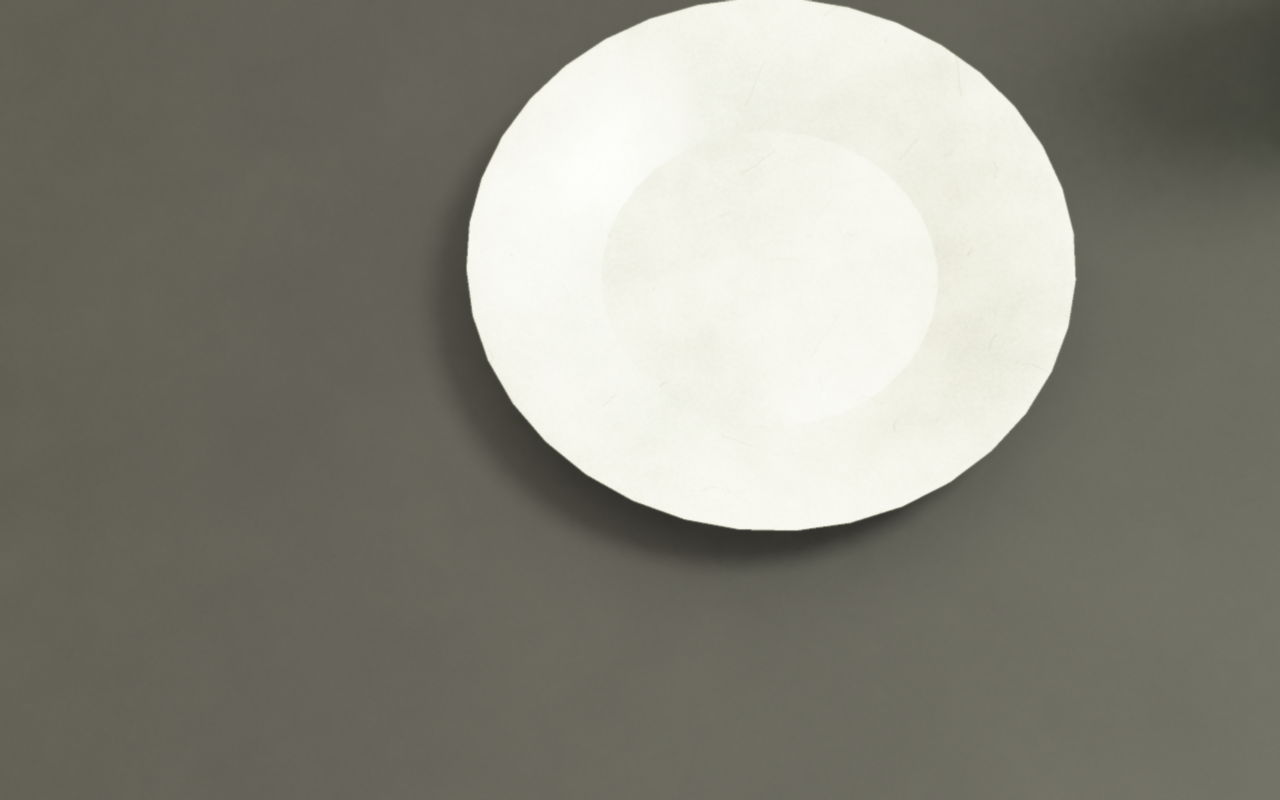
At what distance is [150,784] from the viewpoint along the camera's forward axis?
2.192 feet

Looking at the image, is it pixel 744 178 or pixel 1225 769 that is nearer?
pixel 1225 769

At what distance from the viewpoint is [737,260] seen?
2.381ft

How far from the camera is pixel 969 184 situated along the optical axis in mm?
727

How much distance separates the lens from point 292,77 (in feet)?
2.489

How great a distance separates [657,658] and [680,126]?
0.153m

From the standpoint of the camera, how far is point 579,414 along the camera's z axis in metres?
0.696

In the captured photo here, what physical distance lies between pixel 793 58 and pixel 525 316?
10.8 cm

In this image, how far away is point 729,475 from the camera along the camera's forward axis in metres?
0.689

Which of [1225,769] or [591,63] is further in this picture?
[591,63]

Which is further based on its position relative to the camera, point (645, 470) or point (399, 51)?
point (399, 51)

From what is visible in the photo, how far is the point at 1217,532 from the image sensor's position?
2.273ft

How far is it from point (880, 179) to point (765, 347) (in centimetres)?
6.1

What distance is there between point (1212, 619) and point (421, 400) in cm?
21.3

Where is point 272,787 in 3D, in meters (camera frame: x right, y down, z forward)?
(-0.091, 0.096, 0.667)

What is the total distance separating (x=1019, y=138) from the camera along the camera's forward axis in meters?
0.726

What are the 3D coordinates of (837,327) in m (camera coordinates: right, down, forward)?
(0.052, -0.019, 0.716)

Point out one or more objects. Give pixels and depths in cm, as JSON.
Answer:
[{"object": "plate", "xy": [771, 264], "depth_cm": 72.5}]
